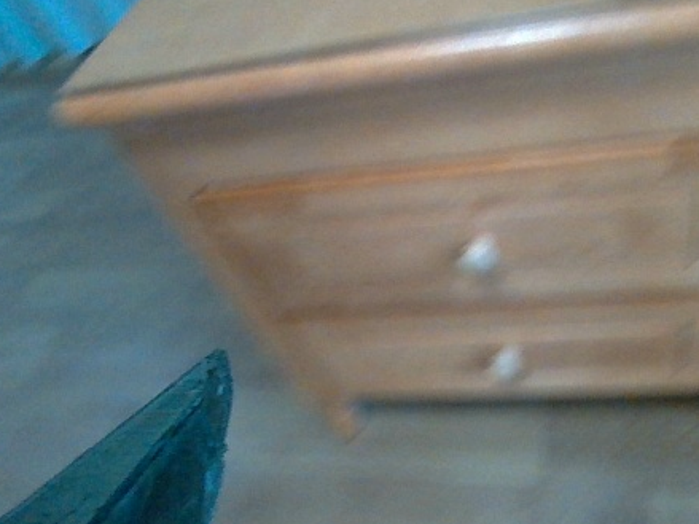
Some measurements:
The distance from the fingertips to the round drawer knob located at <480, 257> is 34cm.
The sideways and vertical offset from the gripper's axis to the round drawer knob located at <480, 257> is 4cm right and 17cm down.
